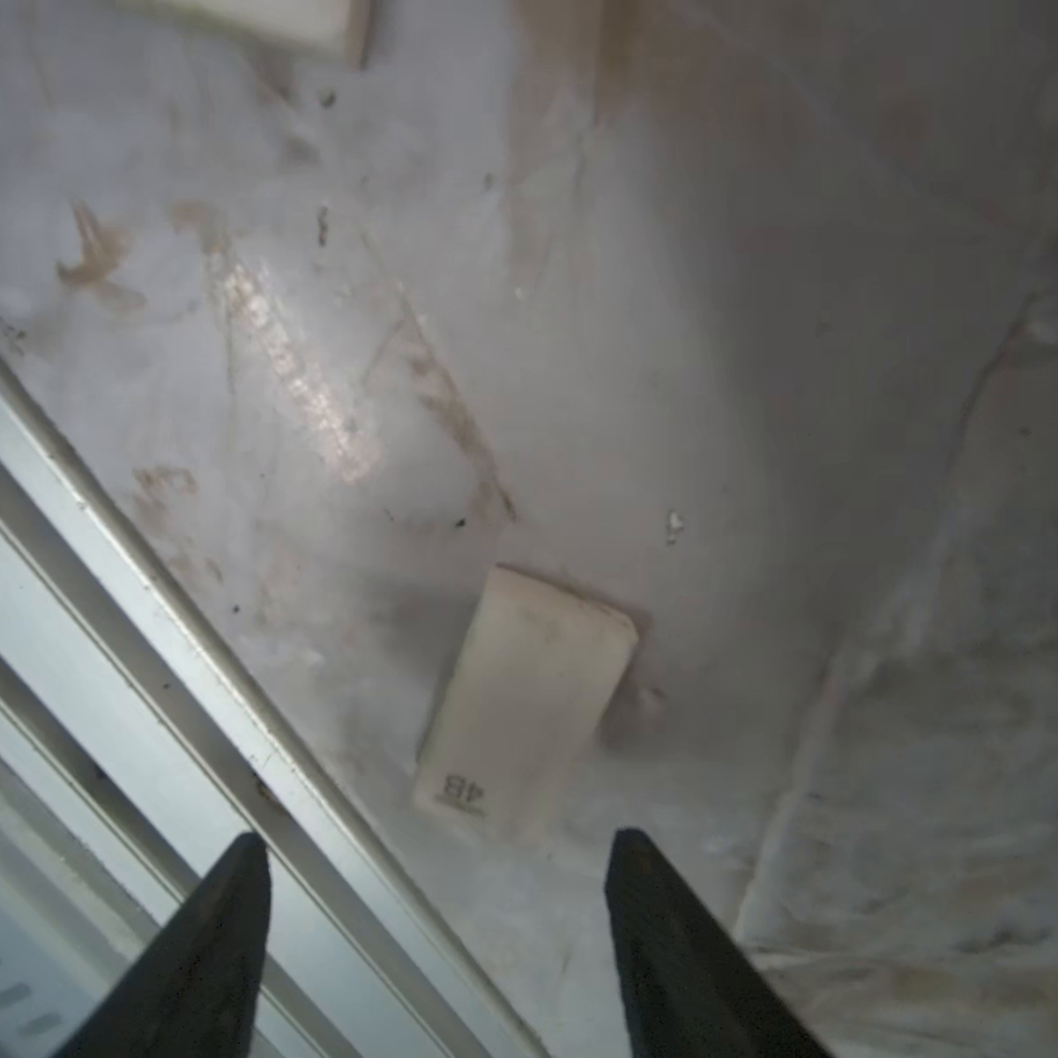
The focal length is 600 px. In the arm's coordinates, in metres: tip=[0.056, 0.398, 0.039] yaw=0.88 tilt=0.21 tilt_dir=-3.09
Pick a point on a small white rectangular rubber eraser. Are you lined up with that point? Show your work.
Small white rectangular rubber eraser: pixel (528, 704)
Where the gripper would land: (454, 809)
Offset right in the image ≈ 0.012 m
Offset up in the image ≈ 0.022 m
Image right, in the arm's axes = (cos(yaw), sin(yaw)) = (cos(0.88), sin(0.88)) = (0.637, 0.771)
Image up, in the arm's axes = (-sin(yaw), cos(yaw)) = (-0.771, 0.637)
Move = offset right * image right + offset up * image up = 0.012 * (0.637, 0.771) + 0.022 * (-0.771, 0.637) = (-0.009, 0.023) m
New position = tip + move = (0.056, 0.398) + (-0.009, 0.023) = (0.047, 0.421) m
Distance to move = sqrt((-0.009)^2 + 0.023^2) = 0.025 m
Lined up (within 0.02 m)? 0.025 >= 0.02, so no
